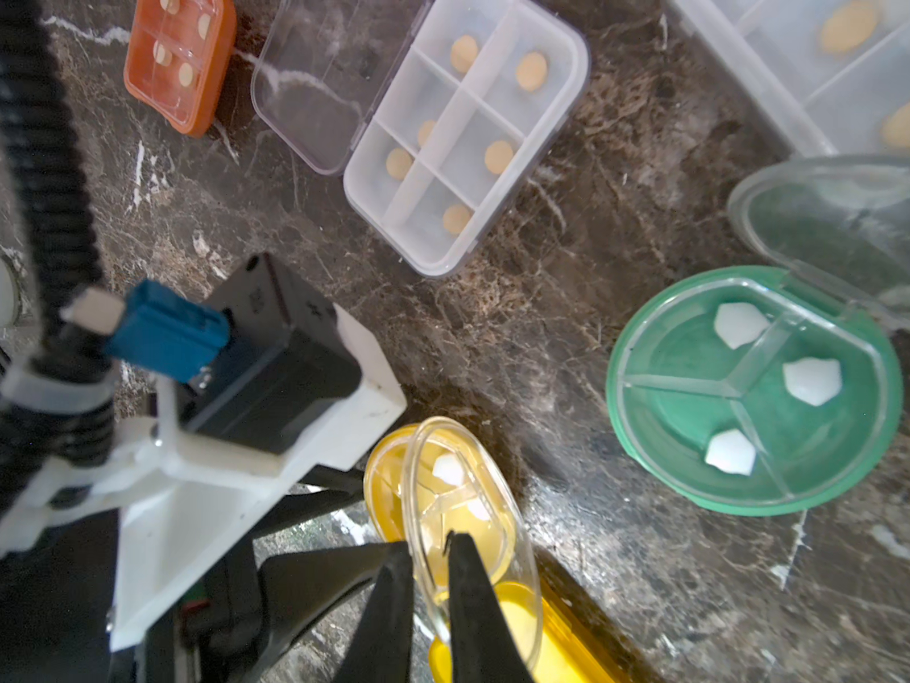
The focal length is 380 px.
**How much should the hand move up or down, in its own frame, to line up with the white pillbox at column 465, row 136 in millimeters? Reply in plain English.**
Nudge it 87 millimeters up.

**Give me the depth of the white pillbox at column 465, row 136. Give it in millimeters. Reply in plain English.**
The depth is 158 millimeters.

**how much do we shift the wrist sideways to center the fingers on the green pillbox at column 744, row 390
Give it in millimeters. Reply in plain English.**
Best guess: 106 millimeters right.

